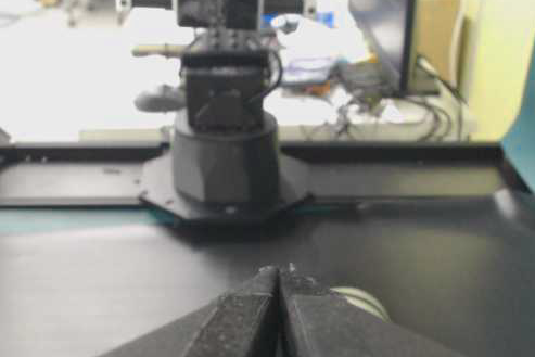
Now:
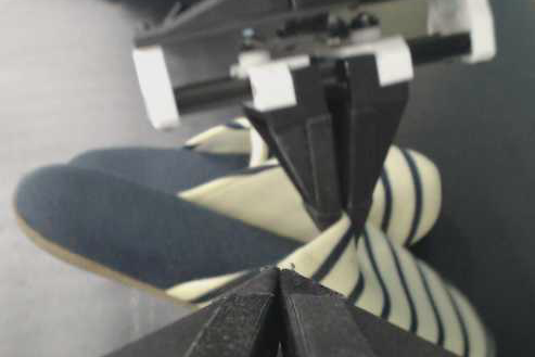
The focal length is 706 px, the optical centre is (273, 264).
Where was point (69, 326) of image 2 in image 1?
out of view
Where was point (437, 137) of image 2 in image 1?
out of view
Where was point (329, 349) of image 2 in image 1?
on the gripper
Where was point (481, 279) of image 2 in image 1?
out of view
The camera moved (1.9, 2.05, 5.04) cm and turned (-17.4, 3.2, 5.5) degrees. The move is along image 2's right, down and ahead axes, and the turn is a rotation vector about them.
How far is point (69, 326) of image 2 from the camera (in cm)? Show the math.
Match in image 1: out of view, so can't triangulate
Estimated depth ≈ 39.0 cm
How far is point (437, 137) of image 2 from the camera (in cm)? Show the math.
Match in image 1: out of view, so can't triangulate
Estimated depth ≈ 48.5 cm
